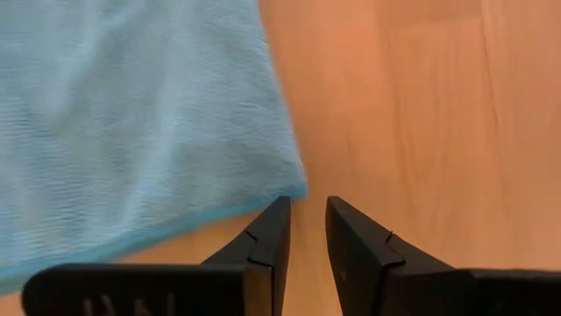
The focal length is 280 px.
Input: So if I just push forward from here, do I pass within 1.8 in of the towel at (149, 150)?
Output: No
